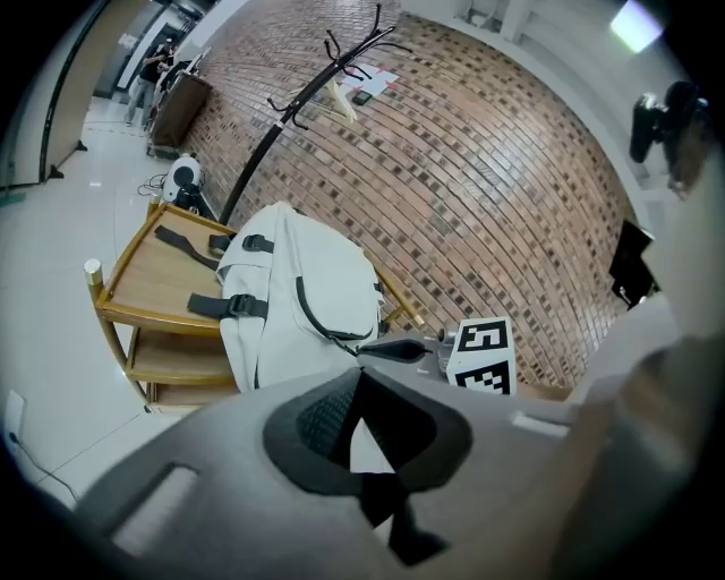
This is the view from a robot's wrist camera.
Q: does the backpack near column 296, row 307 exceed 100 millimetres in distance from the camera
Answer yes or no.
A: Yes.
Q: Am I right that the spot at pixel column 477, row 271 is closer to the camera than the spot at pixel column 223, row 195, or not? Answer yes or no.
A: Yes.
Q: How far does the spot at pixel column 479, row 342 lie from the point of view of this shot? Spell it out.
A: One hundred forty-seven millimetres.
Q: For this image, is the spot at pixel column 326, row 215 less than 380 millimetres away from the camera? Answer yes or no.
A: No.
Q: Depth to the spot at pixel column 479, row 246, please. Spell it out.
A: Seven hundred twenty-two millimetres.
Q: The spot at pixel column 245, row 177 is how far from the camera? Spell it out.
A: Six hundred twelve millimetres.
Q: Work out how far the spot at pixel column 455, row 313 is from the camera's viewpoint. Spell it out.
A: Eight hundred twenty-one millimetres.
